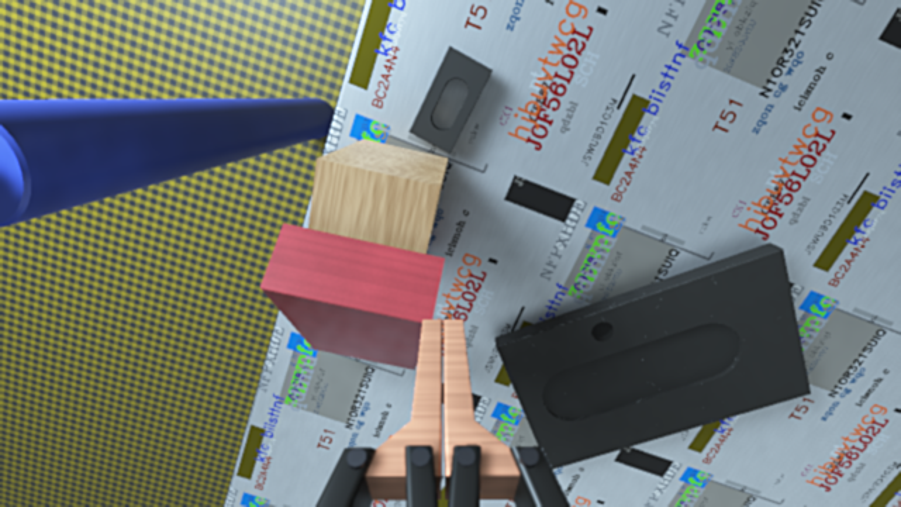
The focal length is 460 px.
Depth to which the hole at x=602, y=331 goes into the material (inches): 0.3
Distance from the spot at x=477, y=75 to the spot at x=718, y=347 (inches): 10.8
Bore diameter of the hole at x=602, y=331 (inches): 0.7
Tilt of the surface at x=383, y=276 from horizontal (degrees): 41
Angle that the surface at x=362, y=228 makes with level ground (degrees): 0
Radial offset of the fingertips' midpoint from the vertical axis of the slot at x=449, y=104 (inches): 2.7
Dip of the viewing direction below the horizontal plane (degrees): 71
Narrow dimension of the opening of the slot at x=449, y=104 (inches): 0.6
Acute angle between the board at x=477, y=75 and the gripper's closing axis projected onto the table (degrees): 63
